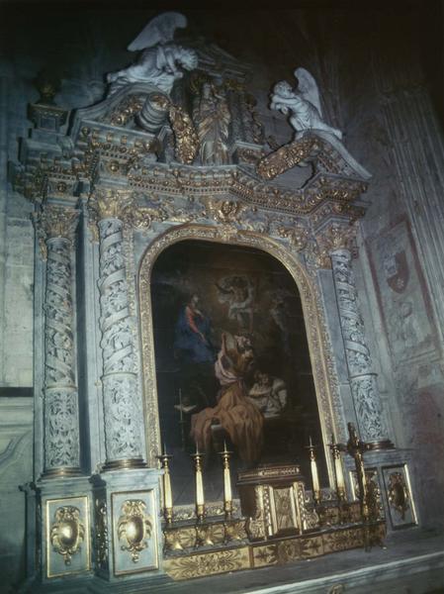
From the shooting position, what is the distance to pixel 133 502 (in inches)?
195

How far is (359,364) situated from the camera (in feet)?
23.1

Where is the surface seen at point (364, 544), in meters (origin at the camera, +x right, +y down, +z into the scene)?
(1.66, 2.89, 5.90)

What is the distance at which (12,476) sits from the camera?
17.3 ft

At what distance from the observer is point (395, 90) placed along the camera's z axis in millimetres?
8188

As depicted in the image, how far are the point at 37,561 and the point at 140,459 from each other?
1.37 meters

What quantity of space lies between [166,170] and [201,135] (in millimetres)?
926

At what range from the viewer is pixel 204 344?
645 centimetres

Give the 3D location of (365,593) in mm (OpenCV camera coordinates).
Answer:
(1330, 2747, 4688)

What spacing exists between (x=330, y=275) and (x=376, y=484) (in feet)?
10.2

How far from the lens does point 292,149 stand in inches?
304

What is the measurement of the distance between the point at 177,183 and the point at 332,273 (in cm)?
273

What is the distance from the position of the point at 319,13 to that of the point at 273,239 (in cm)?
508

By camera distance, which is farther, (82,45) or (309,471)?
(82,45)

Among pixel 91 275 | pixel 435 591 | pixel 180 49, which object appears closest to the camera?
pixel 435 591

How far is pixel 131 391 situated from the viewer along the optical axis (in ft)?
18.0

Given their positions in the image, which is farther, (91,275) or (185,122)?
(185,122)

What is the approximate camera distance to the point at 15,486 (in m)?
5.26

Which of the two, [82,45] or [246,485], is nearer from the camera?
[246,485]

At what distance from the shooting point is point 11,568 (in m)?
4.99

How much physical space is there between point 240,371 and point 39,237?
120 inches

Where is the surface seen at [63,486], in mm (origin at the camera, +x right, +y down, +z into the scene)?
(-1578, 1888, 5039)

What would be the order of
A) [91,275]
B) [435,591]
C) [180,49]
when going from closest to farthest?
[435,591] < [91,275] < [180,49]
